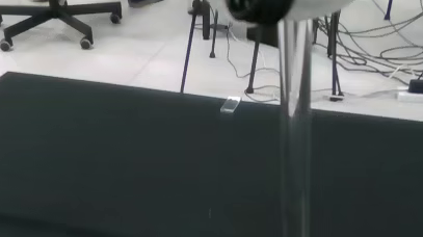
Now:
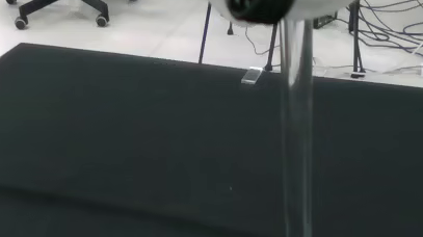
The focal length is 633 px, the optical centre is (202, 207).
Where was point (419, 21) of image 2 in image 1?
[395, 46]
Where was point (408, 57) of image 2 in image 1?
[385, 81]
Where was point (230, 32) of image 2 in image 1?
[212, 55]
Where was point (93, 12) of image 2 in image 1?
[77, 35]
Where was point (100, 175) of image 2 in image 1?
[85, 201]
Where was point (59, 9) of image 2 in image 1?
[44, 32]
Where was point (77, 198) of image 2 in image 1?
[63, 223]
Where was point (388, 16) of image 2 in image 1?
[365, 41]
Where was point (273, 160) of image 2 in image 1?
[250, 187]
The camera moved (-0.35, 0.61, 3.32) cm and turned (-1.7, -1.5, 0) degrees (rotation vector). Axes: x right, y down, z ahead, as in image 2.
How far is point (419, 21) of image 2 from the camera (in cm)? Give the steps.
Same point in image 1: (395, 46)
Lens distortion: small
Without the rotation = (395, 46) rotated by (1.7, 1.5, 0) degrees = (415, 24)
Disparity in x = 415 - 419 = -4 px, too small to triangulate
Depth by eye: about 298.5 cm
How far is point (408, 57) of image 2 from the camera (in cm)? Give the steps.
Same point in image 1: (385, 81)
Lens distortion: small
Without the rotation = (385, 81) rotated by (1.7, 1.5, 0) degrees = (404, 60)
Disparity in x = 404 - 408 = -4 px, too small to triangulate
Depth by eye: about 268.6 cm
